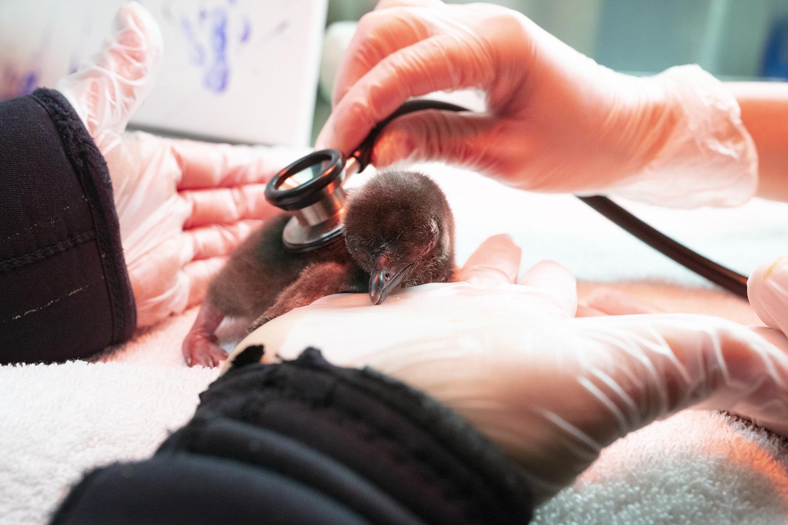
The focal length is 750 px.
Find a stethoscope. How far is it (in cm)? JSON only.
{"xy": [328, 202], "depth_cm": 28.8}
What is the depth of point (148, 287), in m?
0.347
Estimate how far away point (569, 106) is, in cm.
34.5
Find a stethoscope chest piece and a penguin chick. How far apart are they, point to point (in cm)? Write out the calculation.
Stethoscope chest piece: at (311, 199), depth ≈ 28.1 cm
Penguin chick: at (354, 263), depth ≈ 30.3 cm
Offset across the image ≈ 2.9 cm
Depth offset = 30.3 - 28.1 = 2.2 cm
Distance = sqrt(offset across the image^2 + depth offset^2) = sqrt(2.9^2 + 2.2^2) = 3.6 cm
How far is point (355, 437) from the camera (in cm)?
18.4
